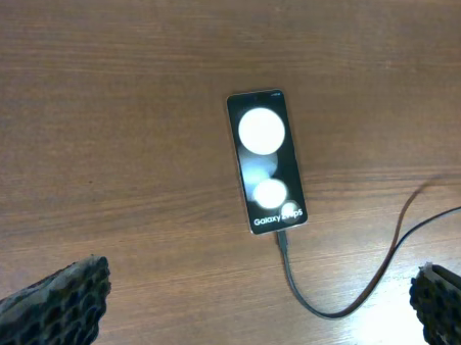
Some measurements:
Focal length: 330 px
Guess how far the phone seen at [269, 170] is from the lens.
0.395 metres.
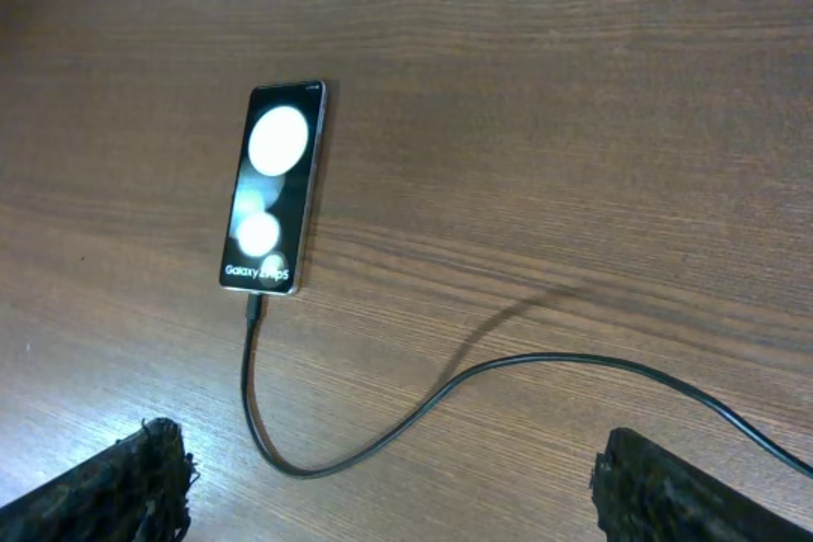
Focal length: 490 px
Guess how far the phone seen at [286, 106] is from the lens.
0.384 metres.
